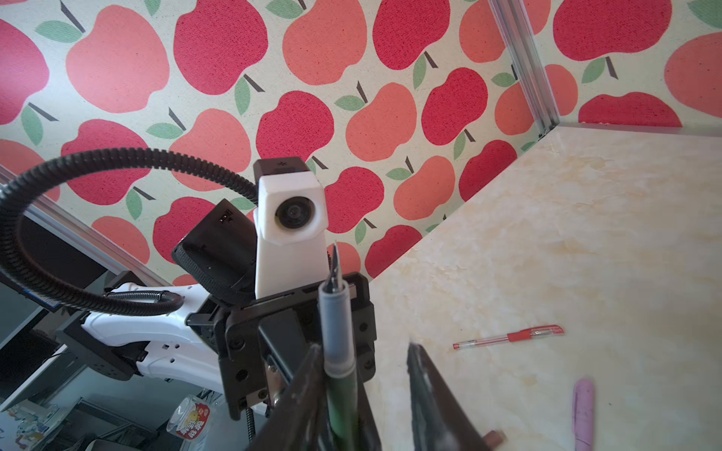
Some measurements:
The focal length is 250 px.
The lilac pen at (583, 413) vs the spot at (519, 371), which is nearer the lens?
The lilac pen at (583, 413).
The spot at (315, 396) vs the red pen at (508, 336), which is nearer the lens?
The spot at (315, 396).
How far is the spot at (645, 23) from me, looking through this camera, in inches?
Roughly 15.8 in.
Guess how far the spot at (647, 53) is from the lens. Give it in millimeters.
Roughly 423 mm.
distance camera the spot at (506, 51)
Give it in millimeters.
Roughly 614 mm from the viewpoint.
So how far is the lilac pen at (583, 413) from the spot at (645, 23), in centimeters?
Close to 54.7 cm.
